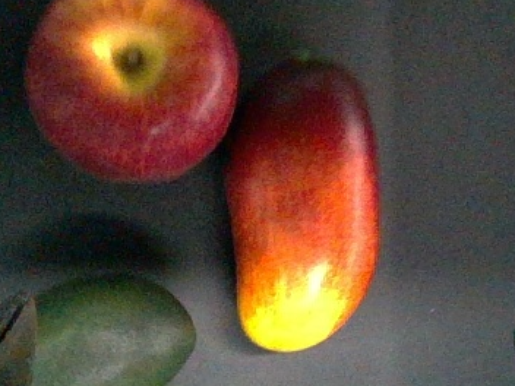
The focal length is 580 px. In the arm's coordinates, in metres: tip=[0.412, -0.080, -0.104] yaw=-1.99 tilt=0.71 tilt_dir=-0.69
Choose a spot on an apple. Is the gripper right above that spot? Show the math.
Apple: at (130, 65)
Where the gripper would land: (183, 295)
Error right in the image ≈ -0.022 m
Error up in the image ≈ 0.066 m
Image right, in the arm's axes = (cos(yaw), sin(yaw)) = (cos(-1.99), sin(-1.99)) = (-0.407, -0.913)
Image up, in the arm's axes = (-sin(yaw), cos(yaw)) = (0.913, -0.407)
Move = error right * image right + error up * image up = -0.022 * (-0.407, -0.913) + 0.066 * (0.913, -0.407) = (0.069, -0.007) m
New position = tip + move = (0.412, -0.080) + (0.069, -0.007) = (0.481, -0.087) m
Distance to move = sqrt(0.069^2 + (-0.007)^2) = 0.069 m
Lined up (within 0.02 m)? 0.069 >= 0.02, so no
